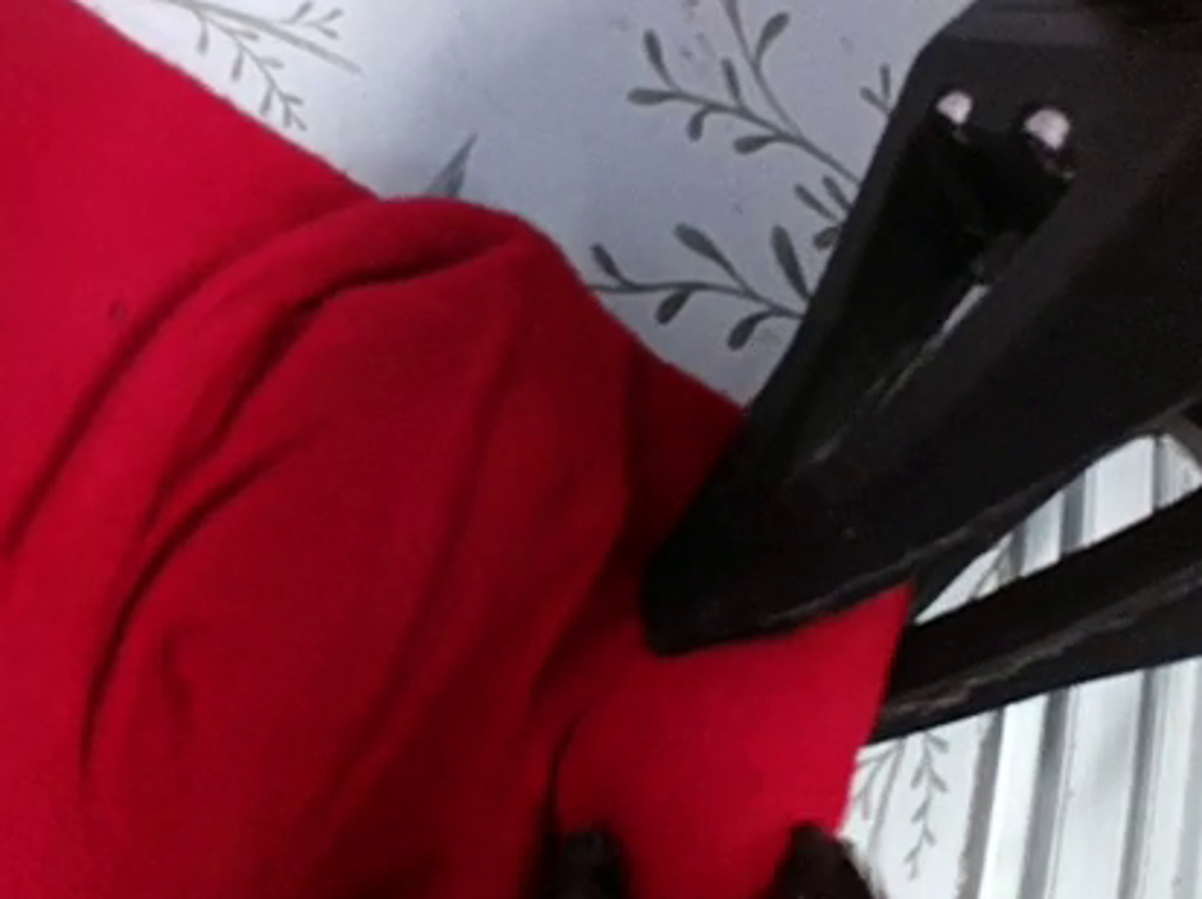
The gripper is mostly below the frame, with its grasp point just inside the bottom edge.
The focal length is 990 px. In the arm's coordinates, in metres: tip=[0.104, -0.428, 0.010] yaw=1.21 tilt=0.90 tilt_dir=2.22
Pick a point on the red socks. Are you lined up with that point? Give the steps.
Red socks: at (211, 536)
Going straight down, the gripper lands at: (698, 877)
Offset right in the image ≈ -0.049 m
Offset up in the image ≈ 0.033 m
Image right, in the arm's axes = (cos(yaw), sin(yaw)) = (cos(1.21), sin(1.21)) = (0.353, 0.936)
Image up, in the arm's axes = (-sin(yaw), cos(yaw)) = (-0.936, 0.353)
Move = offset right · image right + offset up · image up = -0.049 · (0.353, 0.936) + 0.033 · (-0.936, 0.353) = (-0.048, -0.034) m
New position = tip + move = (0.104, -0.428) + (-0.048, -0.034) = (0.056, -0.462) m
Distance to move = √((-0.048)² + (-0.034)²) = 0.059 m
Lined up (within 0.02 m)? 0.059 ≥ 0.02, so no
